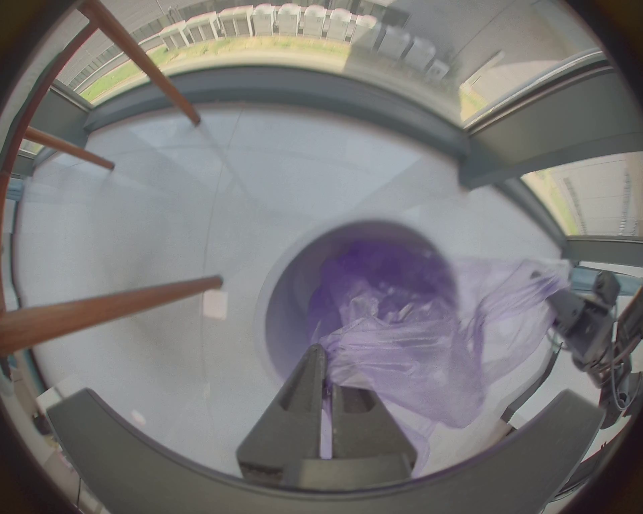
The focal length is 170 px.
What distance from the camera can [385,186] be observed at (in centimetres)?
39.8

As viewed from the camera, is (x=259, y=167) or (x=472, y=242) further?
(x=472, y=242)

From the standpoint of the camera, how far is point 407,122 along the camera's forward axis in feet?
1.12

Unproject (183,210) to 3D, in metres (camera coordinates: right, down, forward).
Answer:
(-0.329, -0.111, 0.341)

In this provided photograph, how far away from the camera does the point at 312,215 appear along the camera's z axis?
0.38 meters

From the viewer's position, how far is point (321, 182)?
378 mm

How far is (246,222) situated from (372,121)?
15.88 inches

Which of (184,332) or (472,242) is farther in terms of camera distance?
(472,242)

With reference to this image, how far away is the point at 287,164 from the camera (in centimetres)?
36.5

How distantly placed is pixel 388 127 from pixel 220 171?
0.44m

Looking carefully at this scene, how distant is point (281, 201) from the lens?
370 mm

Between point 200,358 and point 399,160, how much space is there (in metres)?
0.74

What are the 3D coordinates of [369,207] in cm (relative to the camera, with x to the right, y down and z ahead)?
(11.3, -12.0, 39.7)

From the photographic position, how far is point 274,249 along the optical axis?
1.232ft

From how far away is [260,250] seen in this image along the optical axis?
37.2 cm

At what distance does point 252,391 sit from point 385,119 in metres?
0.80

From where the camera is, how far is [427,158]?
1.328 feet

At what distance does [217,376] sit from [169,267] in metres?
0.31

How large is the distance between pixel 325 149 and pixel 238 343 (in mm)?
514

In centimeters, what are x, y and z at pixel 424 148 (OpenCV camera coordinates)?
(29.4, -31.0, 40.1)
